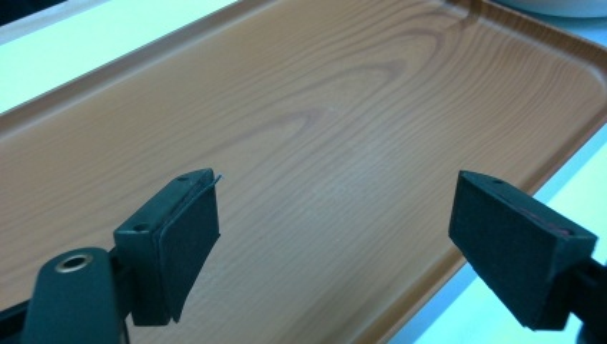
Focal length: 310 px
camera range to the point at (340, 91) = 216 mm
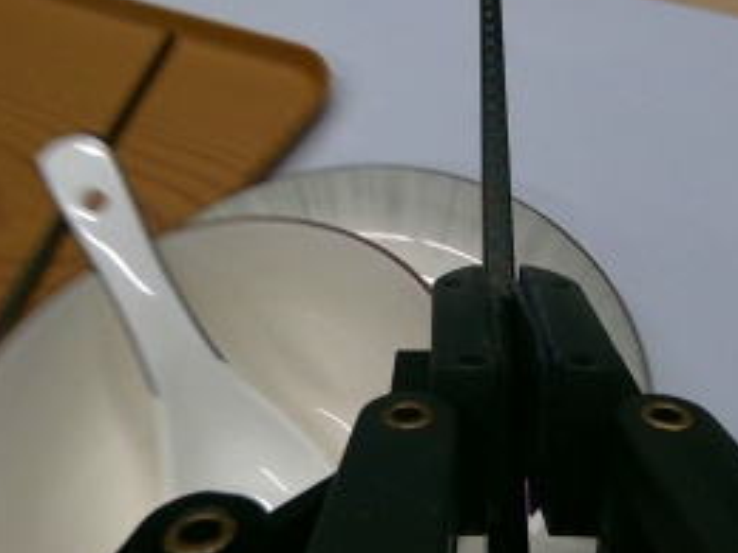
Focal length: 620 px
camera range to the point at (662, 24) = 319 mm
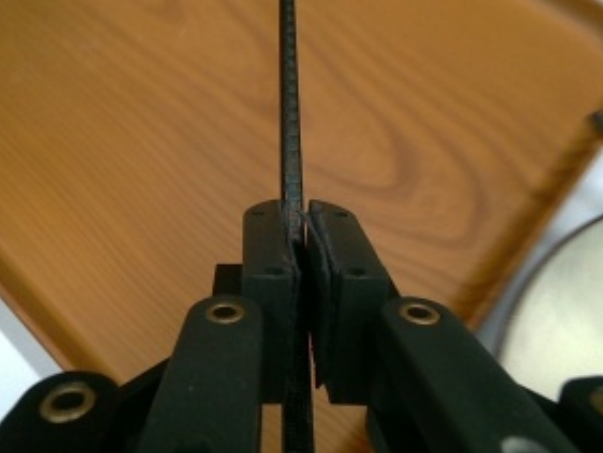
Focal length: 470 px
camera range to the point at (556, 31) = 227 mm
